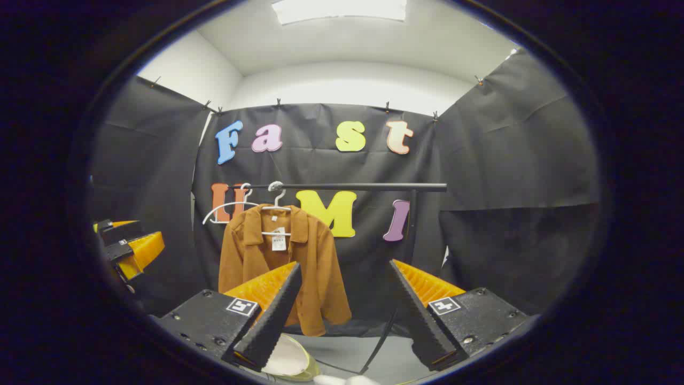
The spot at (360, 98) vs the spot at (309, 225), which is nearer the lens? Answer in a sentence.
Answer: When the spot at (360, 98) and the spot at (309, 225) are compared by distance to the camera, the closer is the spot at (309, 225).
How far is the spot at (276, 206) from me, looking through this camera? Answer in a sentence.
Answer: Seen from the camera, the spot at (276, 206) lies at a depth of 54.8 cm.
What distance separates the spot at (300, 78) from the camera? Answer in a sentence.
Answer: The estimated depth of the spot at (300, 78) from the camera is 133.4 cm.
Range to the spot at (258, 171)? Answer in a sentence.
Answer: The spot at (258, 171) sits 98.2 cm from the camera.
